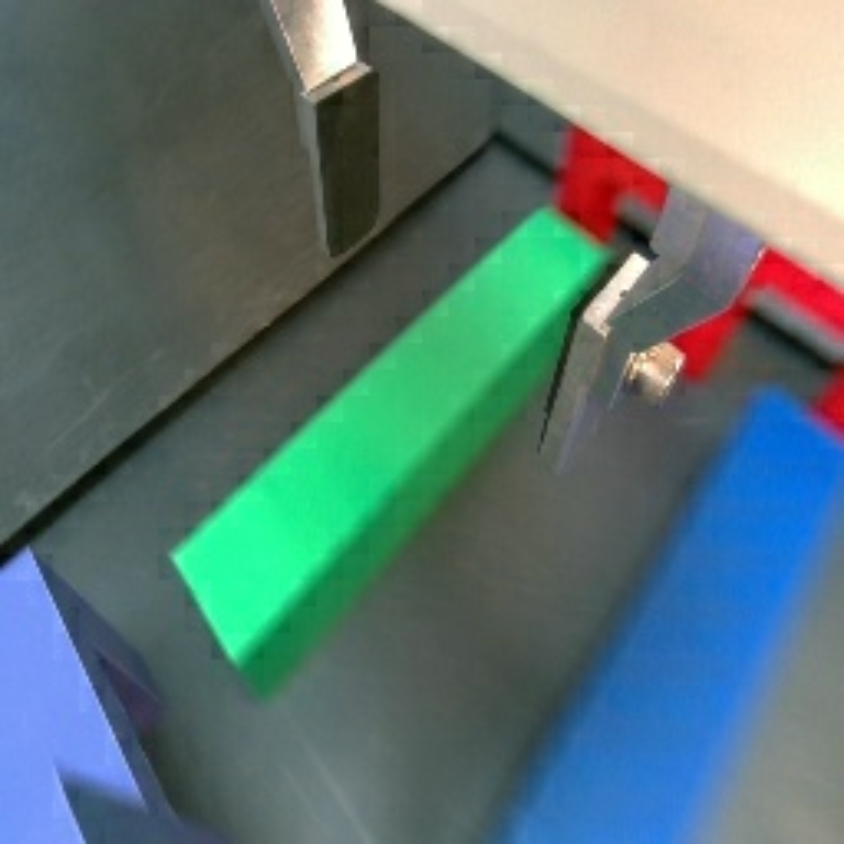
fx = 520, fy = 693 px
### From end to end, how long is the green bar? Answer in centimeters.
Estimated 19.5 centimeters.

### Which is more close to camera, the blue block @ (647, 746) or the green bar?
The blue block is nearer.

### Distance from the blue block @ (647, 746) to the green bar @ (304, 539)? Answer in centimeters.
It's about 11.1 centimeters.

